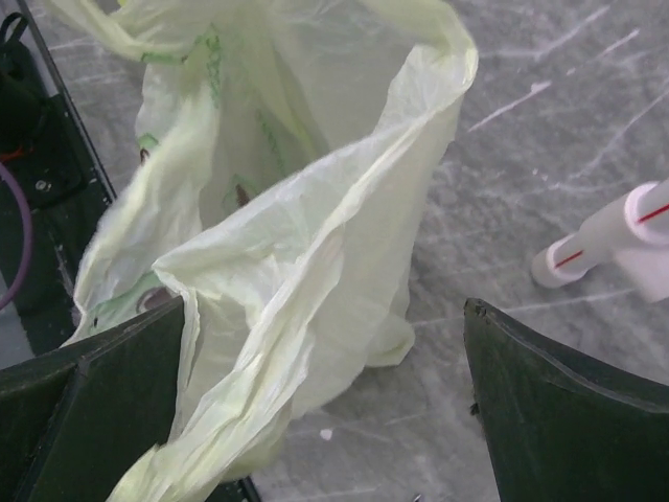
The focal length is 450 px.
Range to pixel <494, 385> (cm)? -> 11.6 cm
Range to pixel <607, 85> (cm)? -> 44.1 cm
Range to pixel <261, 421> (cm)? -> 11.4 cm
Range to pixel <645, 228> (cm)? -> 23.0 cm
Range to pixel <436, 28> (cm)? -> 18.2 cm
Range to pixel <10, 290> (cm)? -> 40.5 cm
